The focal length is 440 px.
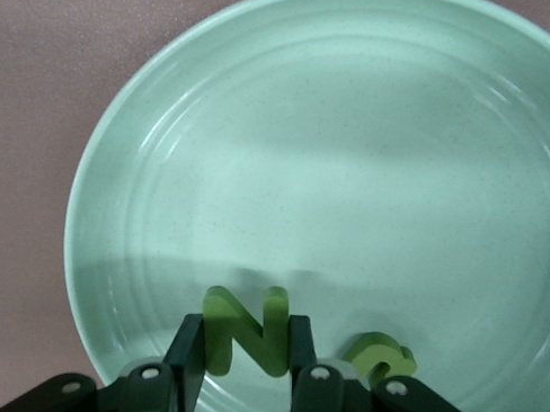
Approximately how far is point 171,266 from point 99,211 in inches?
1.45

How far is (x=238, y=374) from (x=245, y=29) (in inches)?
5.54

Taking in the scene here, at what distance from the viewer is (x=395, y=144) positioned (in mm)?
157

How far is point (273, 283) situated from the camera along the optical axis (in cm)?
17.7

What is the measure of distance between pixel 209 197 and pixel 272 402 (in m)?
0.10

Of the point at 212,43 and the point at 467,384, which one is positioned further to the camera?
the point at 467,384

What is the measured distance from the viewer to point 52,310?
195 millimetres

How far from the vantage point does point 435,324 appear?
0.18 meters

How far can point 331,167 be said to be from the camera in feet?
0.53

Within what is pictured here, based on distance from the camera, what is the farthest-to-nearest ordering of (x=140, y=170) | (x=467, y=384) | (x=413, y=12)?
(x=467, y=384) > (x=140, y=170) > (x=413, y=12)

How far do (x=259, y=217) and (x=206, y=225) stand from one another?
2.1 cm

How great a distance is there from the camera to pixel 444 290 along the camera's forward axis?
172 mm

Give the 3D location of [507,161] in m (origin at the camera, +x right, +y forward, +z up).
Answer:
(0.082, 0.154, 0.016)

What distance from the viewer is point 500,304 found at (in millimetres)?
171

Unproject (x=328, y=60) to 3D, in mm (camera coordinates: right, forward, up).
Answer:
(18, 147, 50)

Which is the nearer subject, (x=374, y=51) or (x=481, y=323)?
(x=374, y=51)

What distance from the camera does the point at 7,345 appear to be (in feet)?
0.67

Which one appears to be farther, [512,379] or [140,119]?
[512,379]

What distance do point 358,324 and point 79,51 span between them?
15.2cm

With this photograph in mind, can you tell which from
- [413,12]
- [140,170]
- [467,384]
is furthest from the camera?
[467,384]

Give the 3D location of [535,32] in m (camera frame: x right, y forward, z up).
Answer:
(0.073, 0.119, 0.049)

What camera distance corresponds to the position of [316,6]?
0.423ft

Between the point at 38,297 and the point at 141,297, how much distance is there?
5.3 centimetres
